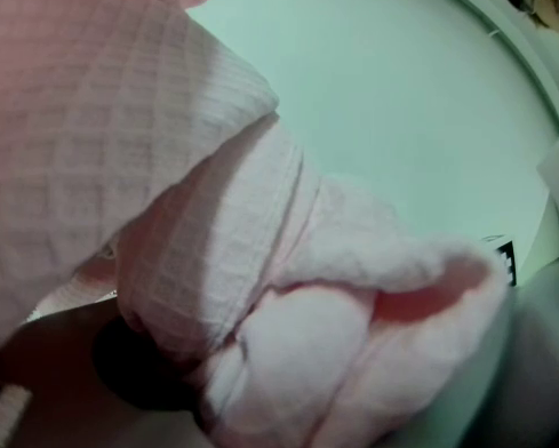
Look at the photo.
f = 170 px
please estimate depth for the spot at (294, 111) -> 0.580 m.
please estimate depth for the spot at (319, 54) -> 0.514 m.
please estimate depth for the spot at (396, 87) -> 0.500 m.
